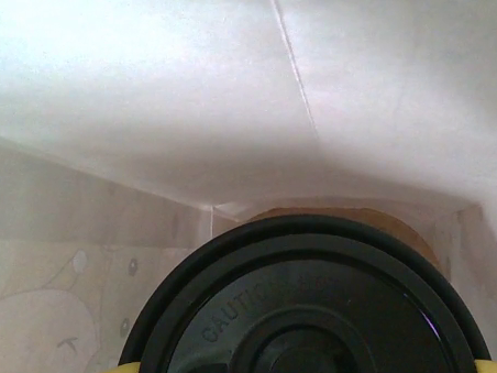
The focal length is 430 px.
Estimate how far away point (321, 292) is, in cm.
8.9
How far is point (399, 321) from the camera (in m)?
0.087
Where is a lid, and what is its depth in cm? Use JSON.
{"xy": [308, 353], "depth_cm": 7.9}
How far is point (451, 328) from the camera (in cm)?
8.5
